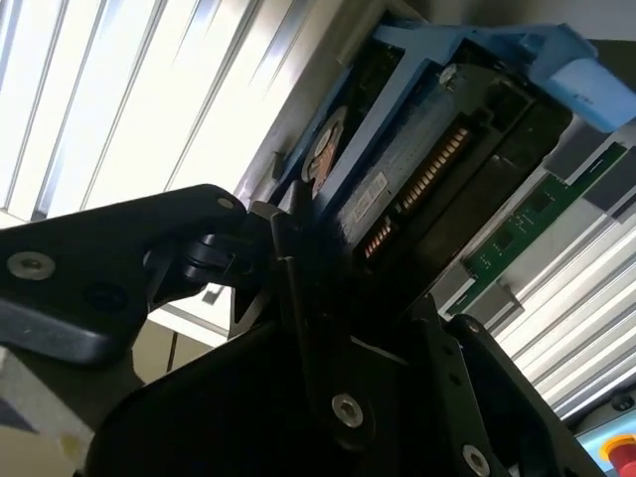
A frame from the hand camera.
please estimate depth for the surface at column 572, row 135
Report lengths in mm. Format: JSON
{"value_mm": 222}
Find the distance between the surface at column 119, row 349 and the camera. Report lengths in mm. Format: JSON
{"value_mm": 64}
Distance of the surface at column 572, row 135 relative to the surface at column 397, row 276 in mm? Format: JSON
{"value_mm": 191}
